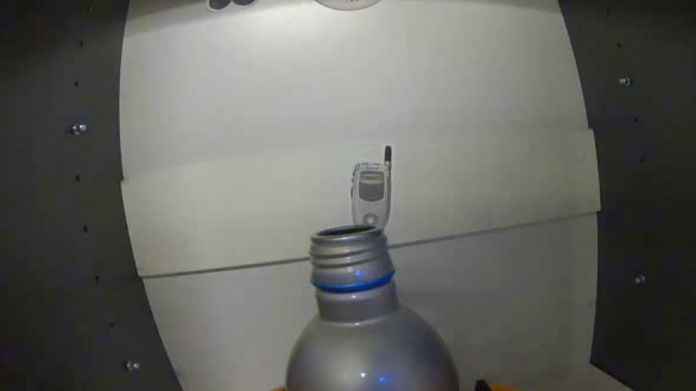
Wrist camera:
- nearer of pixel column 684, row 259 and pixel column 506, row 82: Pixel column 684, row 259
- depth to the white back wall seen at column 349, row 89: 23.6 cm
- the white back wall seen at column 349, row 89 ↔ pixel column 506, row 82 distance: 11.2 cm
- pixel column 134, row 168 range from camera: 22.5 cm
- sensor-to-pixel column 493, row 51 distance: 24.6 cm
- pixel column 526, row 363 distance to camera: 24.6 cm
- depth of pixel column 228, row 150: 22.8 cm
